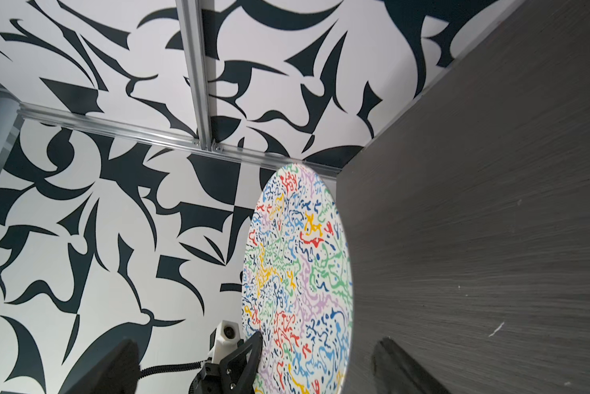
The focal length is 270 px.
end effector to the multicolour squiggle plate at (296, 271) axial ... 15.2 cm
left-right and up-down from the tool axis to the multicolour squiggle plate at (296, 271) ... right 4.3 cm and down 9.8 cm
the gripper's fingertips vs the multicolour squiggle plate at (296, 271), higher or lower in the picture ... lower
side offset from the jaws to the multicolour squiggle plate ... right 4.3 cm
